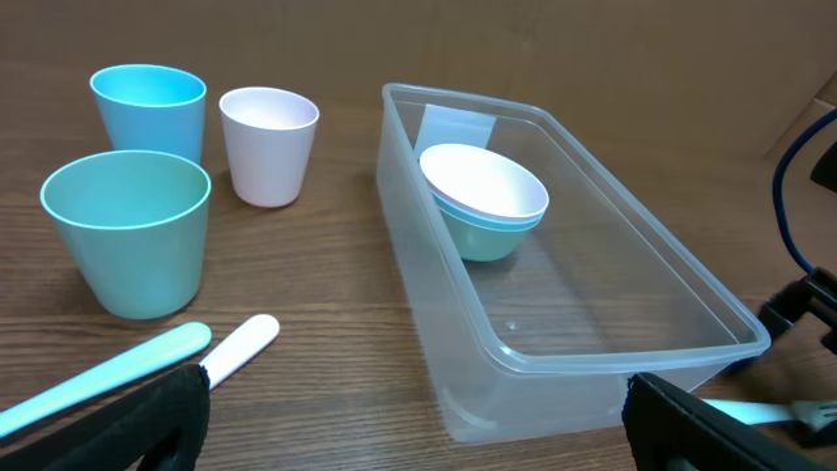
If this photo were rotated 90 degrees clockwise, would the container seen at column 599, row 306 end up nearer the top or bottom?
a: bottom b: top
a
Suppose two copies of the white cup slid sideways at the same speed in opposite directions. Which way, left or right, is the one that exits the photo last going?
a: left b: right
b
